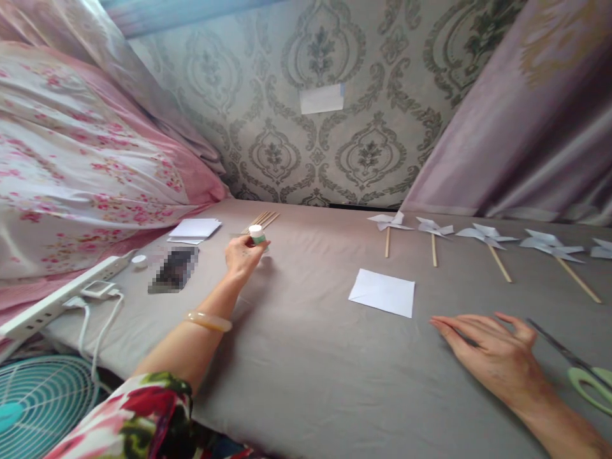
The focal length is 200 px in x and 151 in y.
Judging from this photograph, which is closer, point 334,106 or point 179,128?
point 334,106

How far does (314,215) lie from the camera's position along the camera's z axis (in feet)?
2.262

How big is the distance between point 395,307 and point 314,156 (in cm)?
67.7

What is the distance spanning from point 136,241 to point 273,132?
66.7cm

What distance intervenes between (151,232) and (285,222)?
0.444 meters

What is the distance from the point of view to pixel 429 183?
64.0 cm

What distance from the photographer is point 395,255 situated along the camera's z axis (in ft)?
1.641

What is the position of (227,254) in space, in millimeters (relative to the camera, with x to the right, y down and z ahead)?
(-150, 64, 374)

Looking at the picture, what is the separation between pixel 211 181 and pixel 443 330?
853 millimetres

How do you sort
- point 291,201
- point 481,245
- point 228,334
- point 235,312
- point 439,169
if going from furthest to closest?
1. point 291,201
2. point 439,169
3. point 481,245
4. point 235,312
5. point 228,334

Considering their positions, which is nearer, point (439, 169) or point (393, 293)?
point (393, 293)

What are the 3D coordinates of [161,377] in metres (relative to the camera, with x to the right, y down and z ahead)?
(-0.154, 0.209, 0.198)

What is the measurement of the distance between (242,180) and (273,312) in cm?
80.5

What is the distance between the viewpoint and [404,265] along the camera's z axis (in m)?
0.465

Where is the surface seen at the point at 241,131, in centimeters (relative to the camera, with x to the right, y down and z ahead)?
(-24.5, -48.6, 75.9)

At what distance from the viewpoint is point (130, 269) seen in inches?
18.19

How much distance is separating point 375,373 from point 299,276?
0.227m

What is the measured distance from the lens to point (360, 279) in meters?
0.424

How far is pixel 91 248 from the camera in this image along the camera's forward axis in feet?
1.616

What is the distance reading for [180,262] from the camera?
1.555 ft

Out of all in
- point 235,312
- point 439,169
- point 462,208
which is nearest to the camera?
point 235,312

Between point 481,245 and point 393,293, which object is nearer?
point 393,293

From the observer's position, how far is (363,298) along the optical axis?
1.254 ft
